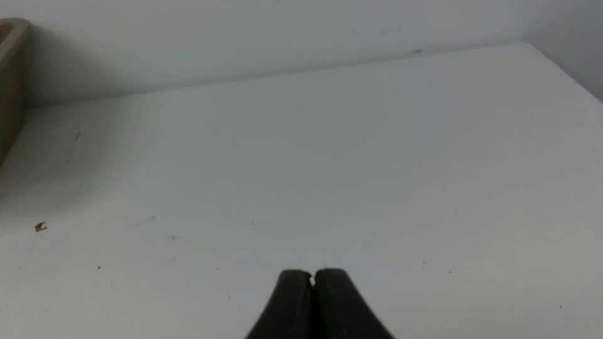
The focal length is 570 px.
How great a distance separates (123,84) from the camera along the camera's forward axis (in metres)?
0.576

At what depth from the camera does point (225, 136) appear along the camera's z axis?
49.6 centimetres

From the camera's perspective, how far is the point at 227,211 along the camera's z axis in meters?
0.409

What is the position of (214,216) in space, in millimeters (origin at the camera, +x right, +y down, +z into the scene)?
(-62, 33, 406)

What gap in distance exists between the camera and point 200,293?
34.4 cm

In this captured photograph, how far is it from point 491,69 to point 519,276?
278mm

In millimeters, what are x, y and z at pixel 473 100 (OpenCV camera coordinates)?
(151, -61, 506)

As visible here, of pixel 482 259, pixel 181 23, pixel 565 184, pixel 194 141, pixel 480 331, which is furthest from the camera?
pixel 181 23

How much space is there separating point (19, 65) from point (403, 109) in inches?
13.68

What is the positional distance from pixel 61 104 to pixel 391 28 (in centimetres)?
34.2

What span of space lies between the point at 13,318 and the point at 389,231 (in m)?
0.236

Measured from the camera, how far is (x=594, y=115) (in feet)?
1.540

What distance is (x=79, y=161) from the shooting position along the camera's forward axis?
484 mm

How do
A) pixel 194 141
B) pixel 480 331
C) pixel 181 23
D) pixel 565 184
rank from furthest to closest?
pixel 181 23 > pixel 194 141 > pixel 565 184 > pixel 480 331

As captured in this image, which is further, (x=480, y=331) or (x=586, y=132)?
(x=586, y=132)

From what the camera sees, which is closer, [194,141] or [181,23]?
[194,141]

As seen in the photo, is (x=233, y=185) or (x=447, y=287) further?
(x=233, y=185)

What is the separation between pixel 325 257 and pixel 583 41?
16.38 inches

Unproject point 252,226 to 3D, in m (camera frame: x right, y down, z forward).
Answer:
(-0.033, 0.039, 0.393)

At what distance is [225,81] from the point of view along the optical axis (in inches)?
23.07

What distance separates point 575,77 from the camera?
0.628 metres

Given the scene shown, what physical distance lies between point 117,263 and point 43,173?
0.484 feet

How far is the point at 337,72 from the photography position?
584 mm
